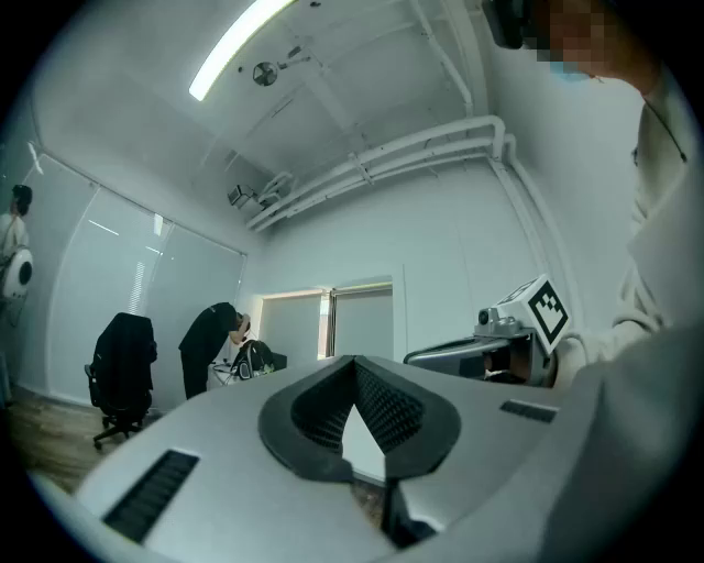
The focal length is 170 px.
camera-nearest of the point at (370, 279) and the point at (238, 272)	point at (370, 279)
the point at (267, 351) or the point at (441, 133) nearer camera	point at (441, 133)
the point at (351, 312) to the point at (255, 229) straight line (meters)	2.0
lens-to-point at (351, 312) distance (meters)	1.6
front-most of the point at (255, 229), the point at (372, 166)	point at (372, 166)
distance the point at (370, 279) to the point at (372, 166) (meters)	1.2
